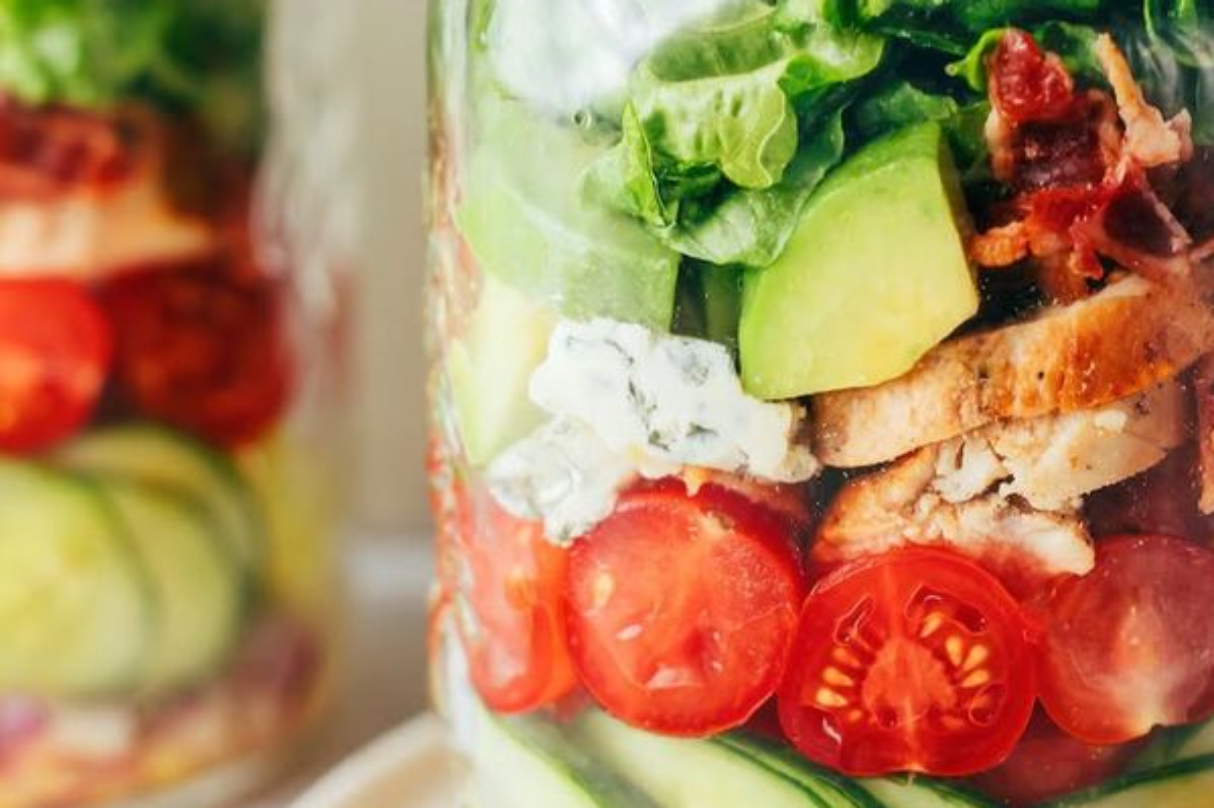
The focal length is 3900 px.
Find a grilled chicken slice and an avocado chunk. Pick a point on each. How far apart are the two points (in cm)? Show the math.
Grilled chicken slice: pixel (1046, 363), depth: about 38.7 cm
Avocado chunk: pixel (862, 274), depth: about 38.1 cm
Gap across the image: about 2.0 cm
Depth gap = 38.7 - 38.1 = 0.6 cm
Total distance = sqrt(gap across the image^2 + depth gap^2) = sqrt(2.0^2 + 0.6^2) = 2.1 cm
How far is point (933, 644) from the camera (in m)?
0.396
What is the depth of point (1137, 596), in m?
0.401
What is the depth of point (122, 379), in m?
0.515
